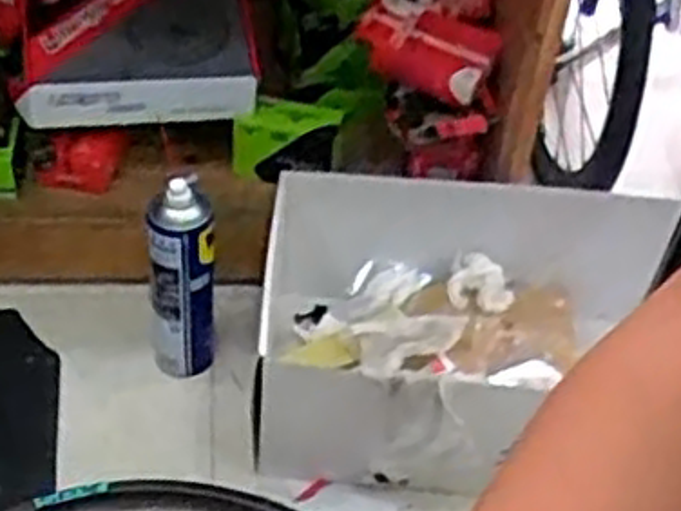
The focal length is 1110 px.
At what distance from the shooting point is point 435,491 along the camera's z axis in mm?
1085

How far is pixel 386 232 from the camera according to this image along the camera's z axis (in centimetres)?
124.3

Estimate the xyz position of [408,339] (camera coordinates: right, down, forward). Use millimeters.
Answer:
(70, 88, 1171)

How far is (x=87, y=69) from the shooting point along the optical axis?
3.903ft

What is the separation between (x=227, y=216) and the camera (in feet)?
4.073

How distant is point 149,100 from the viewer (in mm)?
1216

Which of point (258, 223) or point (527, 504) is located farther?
point (258, 223)

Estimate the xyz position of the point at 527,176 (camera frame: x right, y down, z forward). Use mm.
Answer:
(198, -82, 1234)

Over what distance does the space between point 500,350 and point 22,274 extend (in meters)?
0.539

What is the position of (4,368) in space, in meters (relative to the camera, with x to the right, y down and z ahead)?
(-0.371, 0.124, 1.198)

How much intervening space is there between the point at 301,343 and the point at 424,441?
266mm

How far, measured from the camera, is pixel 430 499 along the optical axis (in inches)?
42.91

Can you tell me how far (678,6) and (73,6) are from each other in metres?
0.876

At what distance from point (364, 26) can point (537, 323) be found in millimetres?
367

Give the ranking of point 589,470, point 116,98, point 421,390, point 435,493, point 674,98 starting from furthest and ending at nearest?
point 674,98
point 116,98
point 435,493
point 421,390
point 589,470

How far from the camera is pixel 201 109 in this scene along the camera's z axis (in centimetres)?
124.6

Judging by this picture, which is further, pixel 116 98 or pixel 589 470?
pixel 116 98

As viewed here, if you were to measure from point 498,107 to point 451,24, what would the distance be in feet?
0.385

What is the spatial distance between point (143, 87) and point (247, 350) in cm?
31.5

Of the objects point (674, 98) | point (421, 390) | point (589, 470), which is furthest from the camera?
point (674, 98)

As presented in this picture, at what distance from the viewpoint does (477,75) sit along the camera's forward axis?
1.211 metres

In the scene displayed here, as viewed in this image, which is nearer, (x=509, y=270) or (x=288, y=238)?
(x=288, y=238)

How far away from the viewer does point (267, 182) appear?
1.294 meters
